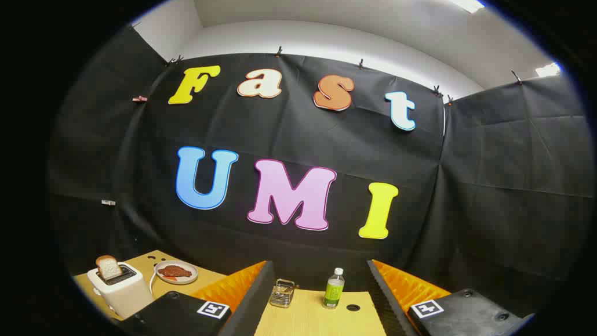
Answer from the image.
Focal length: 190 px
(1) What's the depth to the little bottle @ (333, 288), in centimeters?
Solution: 52.0 cm.
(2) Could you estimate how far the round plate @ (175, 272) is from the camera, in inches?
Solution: It's 22.2 in away.
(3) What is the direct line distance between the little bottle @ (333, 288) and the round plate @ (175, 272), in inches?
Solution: Around 26.0 in.
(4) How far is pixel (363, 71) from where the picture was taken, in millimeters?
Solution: It's 937 mm away.
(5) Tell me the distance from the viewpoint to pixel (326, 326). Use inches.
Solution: It's 15.7 in away.
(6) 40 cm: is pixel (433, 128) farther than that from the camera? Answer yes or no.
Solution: Yes.
